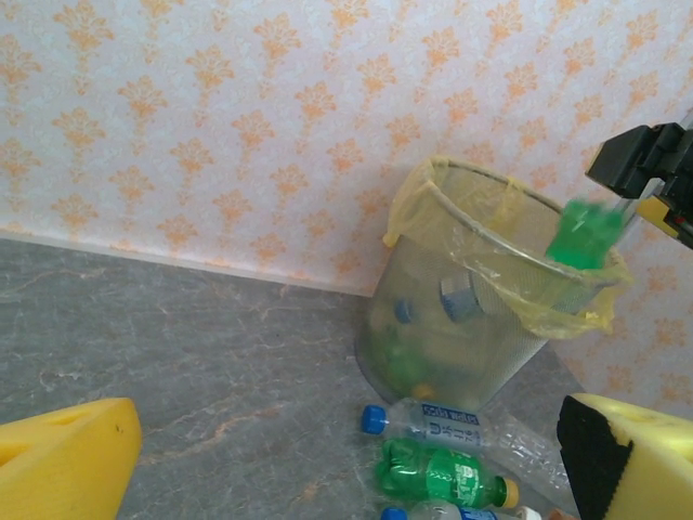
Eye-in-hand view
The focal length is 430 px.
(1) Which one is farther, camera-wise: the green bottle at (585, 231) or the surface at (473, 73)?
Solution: the surface at (473, 73)
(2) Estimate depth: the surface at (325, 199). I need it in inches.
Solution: ~26.9 inches
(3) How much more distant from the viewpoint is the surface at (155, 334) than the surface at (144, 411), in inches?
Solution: ~3.4 inches
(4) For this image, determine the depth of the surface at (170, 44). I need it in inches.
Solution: ~20.3 inches
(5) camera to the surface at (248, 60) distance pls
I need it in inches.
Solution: ~21.4 inches
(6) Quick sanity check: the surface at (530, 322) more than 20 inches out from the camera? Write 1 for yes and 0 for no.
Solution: 0
